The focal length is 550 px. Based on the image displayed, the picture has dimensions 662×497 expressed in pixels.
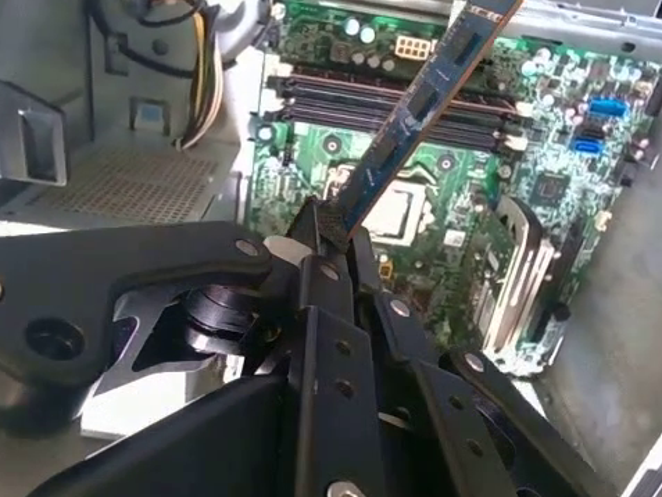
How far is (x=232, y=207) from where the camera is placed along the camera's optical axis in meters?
0.369

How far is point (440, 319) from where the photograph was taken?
0.418m

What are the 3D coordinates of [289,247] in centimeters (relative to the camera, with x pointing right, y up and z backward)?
(-1.0, 0.0, -13.0)

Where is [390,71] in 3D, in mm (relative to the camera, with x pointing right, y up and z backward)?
(35, 104, -326)

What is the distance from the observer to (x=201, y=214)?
26.2 centimetres

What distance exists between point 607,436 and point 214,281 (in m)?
0.338

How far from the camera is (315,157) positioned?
36.0 cm

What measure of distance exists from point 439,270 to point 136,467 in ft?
1.154

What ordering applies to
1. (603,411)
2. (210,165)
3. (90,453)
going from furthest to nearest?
(603,411)
(210,165)
(90,453)

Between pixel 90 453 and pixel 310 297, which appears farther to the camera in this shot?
pixel 310 297

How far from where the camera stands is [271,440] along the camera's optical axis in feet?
0.245

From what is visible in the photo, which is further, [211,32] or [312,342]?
[211,32]

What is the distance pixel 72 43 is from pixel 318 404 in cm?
31.0

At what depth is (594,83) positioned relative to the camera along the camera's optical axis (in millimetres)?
336

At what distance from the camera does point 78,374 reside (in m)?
0.064

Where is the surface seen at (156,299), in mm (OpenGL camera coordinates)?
(-29, -8, -91)

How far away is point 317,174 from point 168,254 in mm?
277

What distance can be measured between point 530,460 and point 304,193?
290 mm

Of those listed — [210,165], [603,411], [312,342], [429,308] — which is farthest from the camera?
[429,308]

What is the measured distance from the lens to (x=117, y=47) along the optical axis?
1.099 feet

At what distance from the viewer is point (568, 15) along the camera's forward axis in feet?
1.087

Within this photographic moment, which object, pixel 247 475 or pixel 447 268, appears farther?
pixel 447 268

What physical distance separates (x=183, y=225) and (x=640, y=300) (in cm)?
32.1
